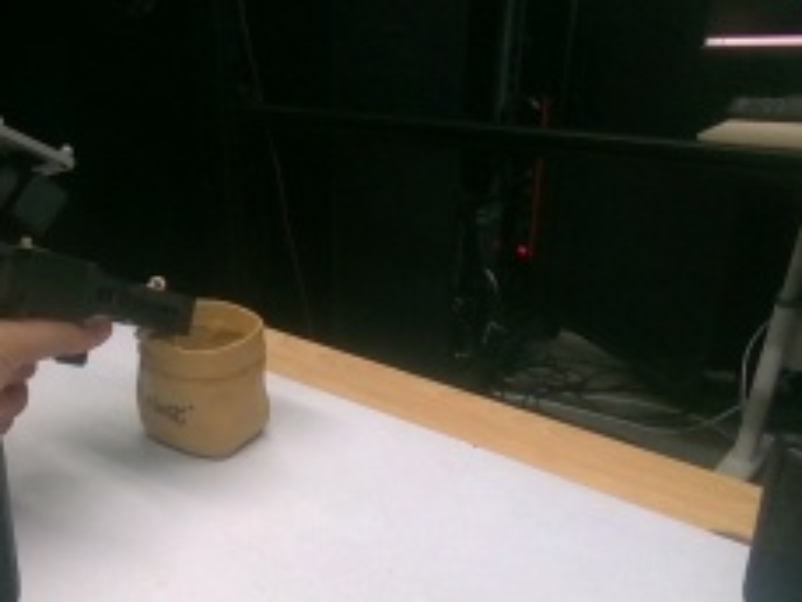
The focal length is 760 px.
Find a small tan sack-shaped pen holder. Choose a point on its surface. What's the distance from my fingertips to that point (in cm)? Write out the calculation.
Where the fingertips would meet: at (355, 454), depth ≈ 11.2 cm
Small tan sack-shaped pen holder: at (204, 393), depth ≈ 45.6 cm
Ahead = object depth − fingertip depth = 45.6 − 11.2 = 34.4 cm
Right of the fingertips ≈ -6.3 cm
Down from the fingertips ≈ -1.6 cm
Straight-line distance = √(ahead² + right² + down²) = √(34.4² + (-6.3)² + (-1.6)²) = 35.0 cm
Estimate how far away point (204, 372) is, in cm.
45.0
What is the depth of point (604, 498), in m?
0.428
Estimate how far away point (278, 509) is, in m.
0.428
